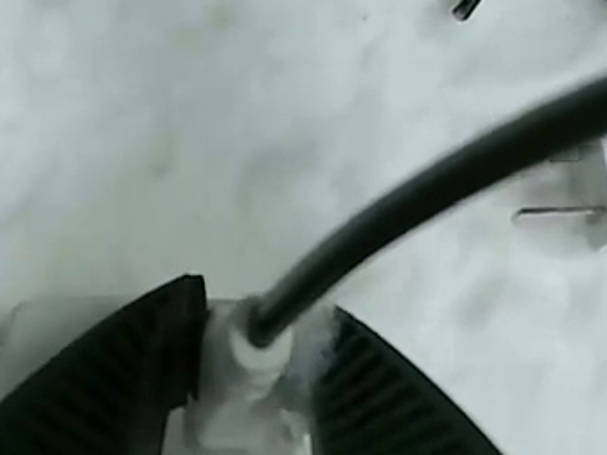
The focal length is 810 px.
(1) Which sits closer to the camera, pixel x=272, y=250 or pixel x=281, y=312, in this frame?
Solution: The nearer one is pixel x=281, y=312.
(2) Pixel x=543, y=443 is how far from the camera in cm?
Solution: Close to 14.5 cm.
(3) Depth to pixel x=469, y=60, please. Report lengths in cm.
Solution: Estimated at 16.6 cm.
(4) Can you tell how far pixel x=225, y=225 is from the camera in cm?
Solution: Estimated at 15.9 cm.
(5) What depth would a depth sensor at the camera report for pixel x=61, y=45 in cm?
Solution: That's 17.2 cm.
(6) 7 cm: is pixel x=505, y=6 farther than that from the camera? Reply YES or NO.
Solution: YES
